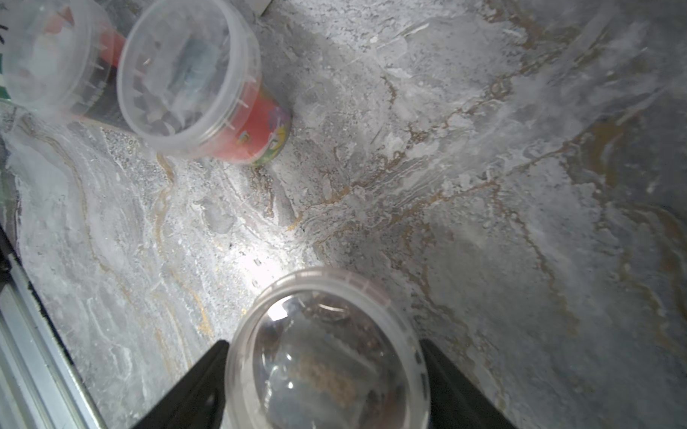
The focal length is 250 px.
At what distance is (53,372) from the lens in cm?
19.0

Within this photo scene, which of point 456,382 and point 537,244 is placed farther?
point 537,244

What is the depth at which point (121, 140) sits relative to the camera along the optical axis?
19.1cm

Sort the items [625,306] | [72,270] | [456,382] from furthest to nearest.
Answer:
[72,270]
[625,306]
[456,382]

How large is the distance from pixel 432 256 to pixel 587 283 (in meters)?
0.07

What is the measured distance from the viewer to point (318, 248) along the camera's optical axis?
0.500ft

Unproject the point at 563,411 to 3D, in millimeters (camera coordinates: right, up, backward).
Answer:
(100, -84, -125)

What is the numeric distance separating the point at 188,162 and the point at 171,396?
15.4cm

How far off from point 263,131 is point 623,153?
0.567 ft

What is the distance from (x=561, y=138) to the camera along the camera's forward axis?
13.2 cm

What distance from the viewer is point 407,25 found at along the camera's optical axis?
15.1cm

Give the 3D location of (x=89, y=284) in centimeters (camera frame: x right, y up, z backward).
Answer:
(-20.5, -5.2, -18.9)

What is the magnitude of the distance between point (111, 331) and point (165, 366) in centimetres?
5.6

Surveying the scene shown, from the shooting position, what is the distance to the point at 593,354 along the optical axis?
0.12 meters

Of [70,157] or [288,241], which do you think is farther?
[70,157]

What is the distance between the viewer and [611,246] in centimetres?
12.5

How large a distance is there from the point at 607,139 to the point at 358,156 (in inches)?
4.62

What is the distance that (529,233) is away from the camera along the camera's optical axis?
13.2cm

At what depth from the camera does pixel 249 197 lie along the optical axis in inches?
6.46

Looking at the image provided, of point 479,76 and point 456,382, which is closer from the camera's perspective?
point 456,382

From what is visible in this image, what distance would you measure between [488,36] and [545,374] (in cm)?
16.1

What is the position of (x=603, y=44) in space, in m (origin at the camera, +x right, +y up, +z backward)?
(0.125, 0.077, -0.131)

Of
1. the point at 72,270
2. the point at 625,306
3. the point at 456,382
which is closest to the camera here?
the point at 456,382
